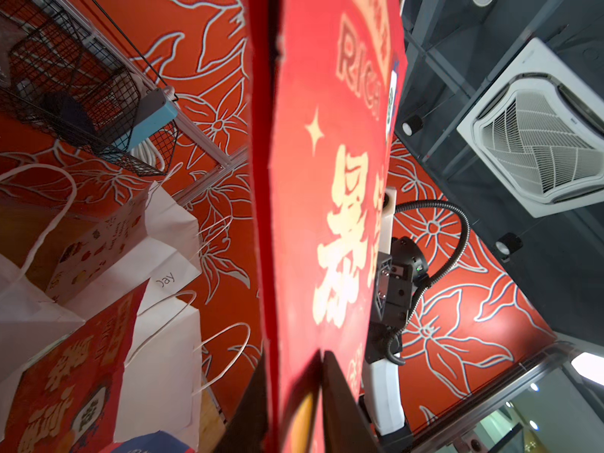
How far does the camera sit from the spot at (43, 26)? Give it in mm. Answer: The camera is 354 mm from the spot at (43, 26).
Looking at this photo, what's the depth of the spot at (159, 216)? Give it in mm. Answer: Somewhere near 637 mm.
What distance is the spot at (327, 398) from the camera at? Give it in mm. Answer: It's roughly 74 mm from the lens.
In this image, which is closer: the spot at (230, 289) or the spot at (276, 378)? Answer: The spot at (276, 378), it seems.
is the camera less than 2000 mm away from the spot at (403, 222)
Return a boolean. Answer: true
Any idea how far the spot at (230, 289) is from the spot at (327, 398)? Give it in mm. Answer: 883 mm or so.
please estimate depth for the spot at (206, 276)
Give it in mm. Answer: It's about 923 mm away.
